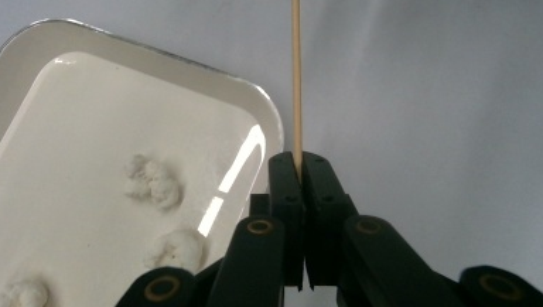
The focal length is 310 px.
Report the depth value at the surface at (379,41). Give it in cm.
Around 16 cm
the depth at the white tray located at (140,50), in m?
Around 0.14 m
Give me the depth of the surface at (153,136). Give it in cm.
Around 15 cm
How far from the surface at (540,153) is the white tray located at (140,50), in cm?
Around 19 cm
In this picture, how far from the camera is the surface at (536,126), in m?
Around 0.14 m
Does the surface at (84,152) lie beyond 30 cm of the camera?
No
